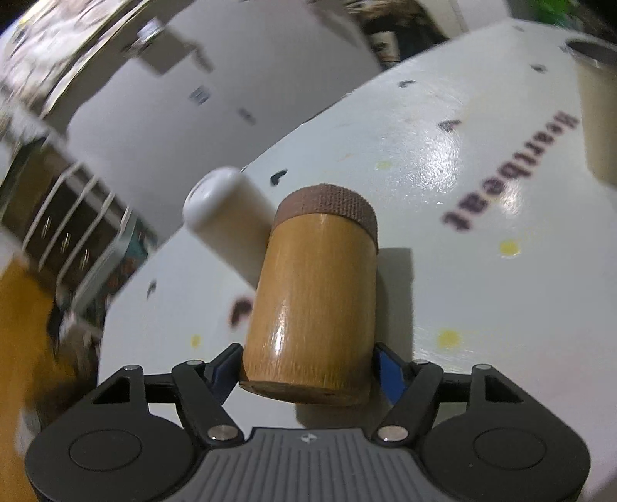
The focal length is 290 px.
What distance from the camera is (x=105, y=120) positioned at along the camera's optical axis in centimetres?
69.5

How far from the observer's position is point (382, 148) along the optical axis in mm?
287

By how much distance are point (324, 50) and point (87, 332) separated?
4.336 feet

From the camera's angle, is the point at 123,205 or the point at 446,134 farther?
the point at 123,205

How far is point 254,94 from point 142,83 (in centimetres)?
40.8

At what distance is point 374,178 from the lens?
0.872ft

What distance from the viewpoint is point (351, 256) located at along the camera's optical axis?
0.463ft

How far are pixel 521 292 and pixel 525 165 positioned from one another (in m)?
0.125

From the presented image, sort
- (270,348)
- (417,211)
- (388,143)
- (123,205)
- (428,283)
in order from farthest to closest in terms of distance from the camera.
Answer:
(123,205) → (388,143) → (417,211) → (428,283) → (270,348)

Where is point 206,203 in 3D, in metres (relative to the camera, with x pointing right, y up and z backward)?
(-0.072, 0.054, -0.189)

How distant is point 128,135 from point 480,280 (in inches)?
42.63

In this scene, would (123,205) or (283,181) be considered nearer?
(283,181)

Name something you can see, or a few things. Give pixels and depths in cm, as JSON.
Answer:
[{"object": "bamboo cup", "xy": [312, 301], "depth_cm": 12.6}, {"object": "white table", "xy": [463, 193], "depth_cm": 20.1}, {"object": "white cup", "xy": [228, 216], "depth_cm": 19.4}]

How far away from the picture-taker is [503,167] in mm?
190

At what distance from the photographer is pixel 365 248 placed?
0.150 meters

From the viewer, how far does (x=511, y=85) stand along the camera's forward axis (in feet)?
0.774

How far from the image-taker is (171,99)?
0.762m

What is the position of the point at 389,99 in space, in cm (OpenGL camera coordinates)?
(11.8, 26.2, -34.8)
